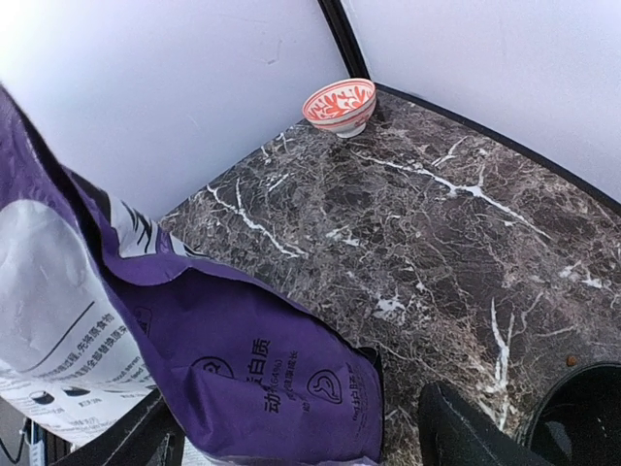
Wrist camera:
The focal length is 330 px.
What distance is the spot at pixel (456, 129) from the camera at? 40.2 cm.
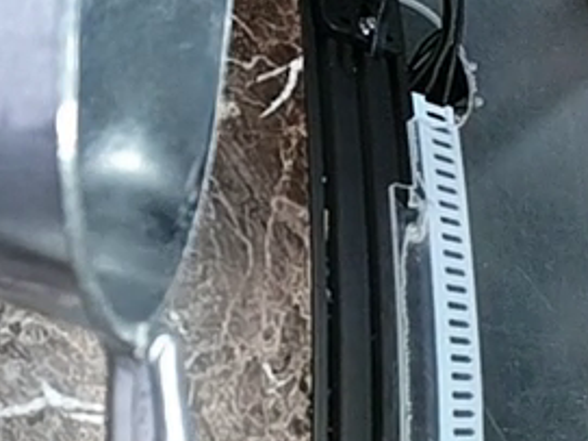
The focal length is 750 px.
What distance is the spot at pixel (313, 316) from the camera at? 39.0 cm.
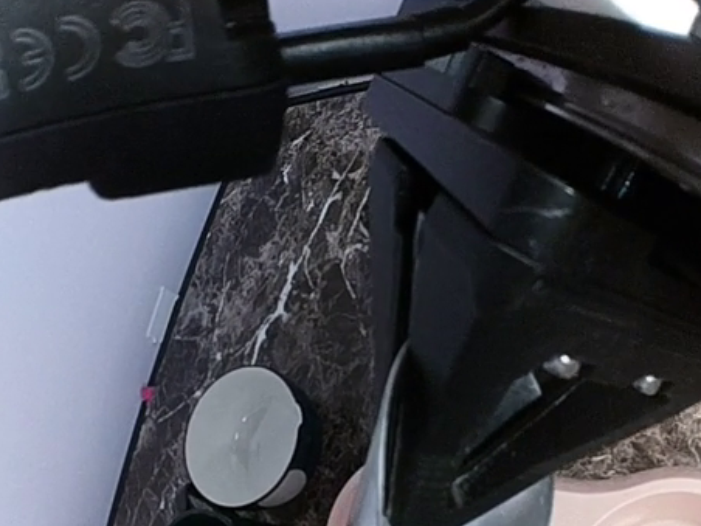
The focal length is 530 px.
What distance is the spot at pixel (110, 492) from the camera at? 51.3 cm.
